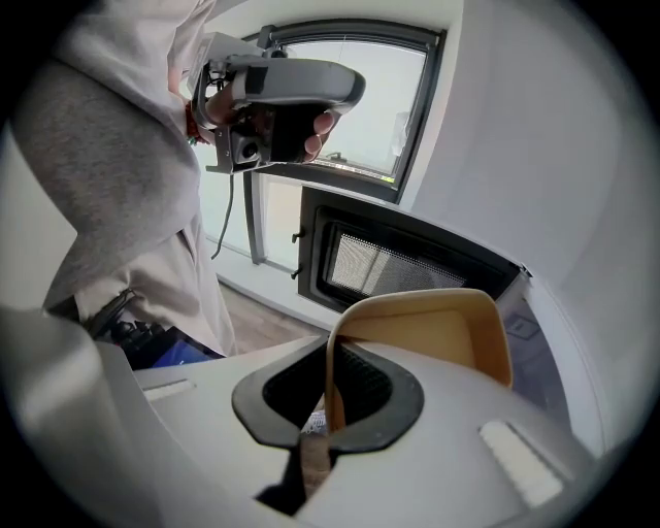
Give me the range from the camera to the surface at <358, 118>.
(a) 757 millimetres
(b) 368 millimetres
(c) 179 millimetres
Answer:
a
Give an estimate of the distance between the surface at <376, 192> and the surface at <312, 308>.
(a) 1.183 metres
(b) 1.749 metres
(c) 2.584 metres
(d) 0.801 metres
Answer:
d
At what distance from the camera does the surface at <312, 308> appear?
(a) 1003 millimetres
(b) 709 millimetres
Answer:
a
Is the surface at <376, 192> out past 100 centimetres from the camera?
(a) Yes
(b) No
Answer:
b
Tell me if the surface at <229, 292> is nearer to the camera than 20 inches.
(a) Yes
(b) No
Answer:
b
